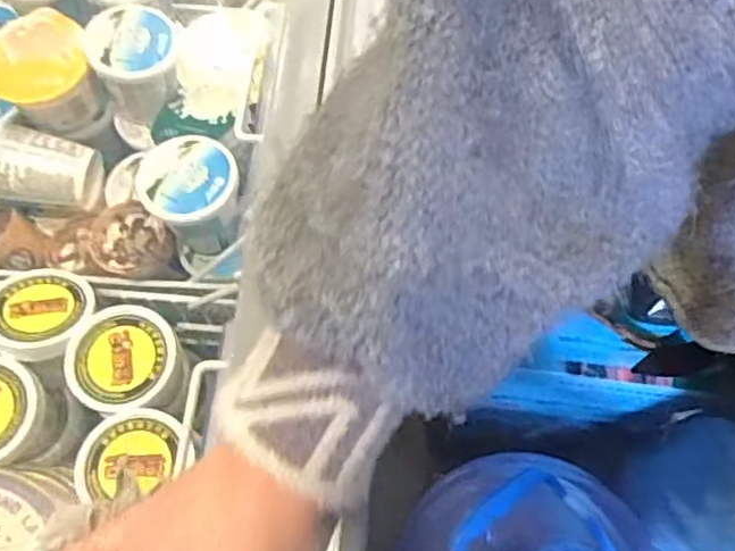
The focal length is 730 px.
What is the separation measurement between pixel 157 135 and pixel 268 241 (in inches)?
13.57

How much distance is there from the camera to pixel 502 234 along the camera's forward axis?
25.1cm

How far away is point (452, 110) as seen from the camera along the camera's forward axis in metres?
0.228

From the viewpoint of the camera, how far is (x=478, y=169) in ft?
0.787

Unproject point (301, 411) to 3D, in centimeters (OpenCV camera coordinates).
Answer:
(-2.7, 5.5, 30.1)

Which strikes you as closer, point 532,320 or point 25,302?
point 532,320

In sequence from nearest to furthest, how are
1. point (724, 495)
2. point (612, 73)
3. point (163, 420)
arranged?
point (612, 73), point (163, 420), point (724, 495)

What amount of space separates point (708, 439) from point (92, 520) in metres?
0.498

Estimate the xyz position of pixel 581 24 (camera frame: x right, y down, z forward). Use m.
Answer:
(0.065, -0.077, 0.219)

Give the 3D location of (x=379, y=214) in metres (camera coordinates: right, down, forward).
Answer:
(0.004, -0.020, 0.237)

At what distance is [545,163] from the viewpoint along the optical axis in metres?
0.263

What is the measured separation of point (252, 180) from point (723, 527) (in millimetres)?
460

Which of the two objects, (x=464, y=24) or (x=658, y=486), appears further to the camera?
(x=658, y=486)

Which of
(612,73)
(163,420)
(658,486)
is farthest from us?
(658,486)

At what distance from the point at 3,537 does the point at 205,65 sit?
37.4 cm

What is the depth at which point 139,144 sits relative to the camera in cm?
62.7

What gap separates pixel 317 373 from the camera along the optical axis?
0.298 m

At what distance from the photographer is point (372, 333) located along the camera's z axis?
247mm

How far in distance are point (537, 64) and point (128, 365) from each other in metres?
0.379

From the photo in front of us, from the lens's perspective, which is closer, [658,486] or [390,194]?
[390,194]

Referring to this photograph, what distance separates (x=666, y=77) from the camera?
0.694 ft

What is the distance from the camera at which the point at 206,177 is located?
1.744 ft

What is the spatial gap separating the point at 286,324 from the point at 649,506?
55.1 cm
